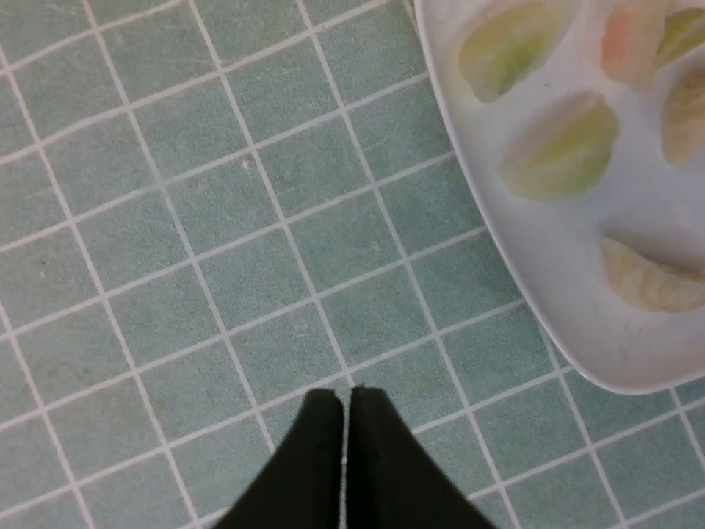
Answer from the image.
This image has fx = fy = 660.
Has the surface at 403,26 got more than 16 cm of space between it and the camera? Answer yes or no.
yes
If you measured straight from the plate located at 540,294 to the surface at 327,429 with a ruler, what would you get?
22.5 cm
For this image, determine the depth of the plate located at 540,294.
30.4 cm
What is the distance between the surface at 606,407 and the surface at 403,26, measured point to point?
20.9 cm
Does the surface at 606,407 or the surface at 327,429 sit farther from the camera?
the surface at 606,407
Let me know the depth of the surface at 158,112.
31.9 cm
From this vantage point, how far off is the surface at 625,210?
31.0 cm
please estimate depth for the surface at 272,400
31.8 cm
